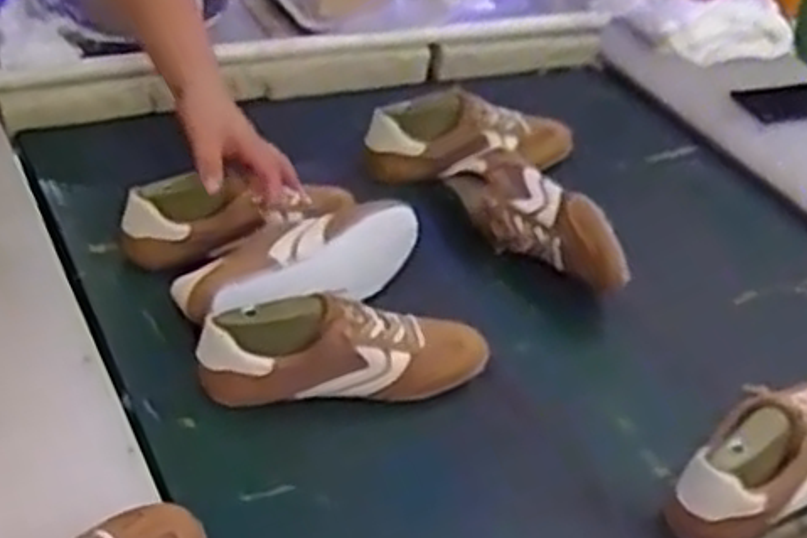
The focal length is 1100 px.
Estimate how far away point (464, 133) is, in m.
1.240
